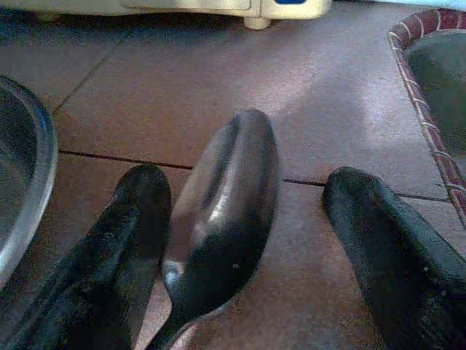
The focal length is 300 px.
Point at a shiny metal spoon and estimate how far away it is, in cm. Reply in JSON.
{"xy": [222, 219], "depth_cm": 7.9}
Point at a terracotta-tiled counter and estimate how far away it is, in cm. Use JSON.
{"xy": [219, 87], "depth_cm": 16.0}
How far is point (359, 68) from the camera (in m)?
0.175
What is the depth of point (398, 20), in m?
0.220
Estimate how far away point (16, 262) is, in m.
0.071
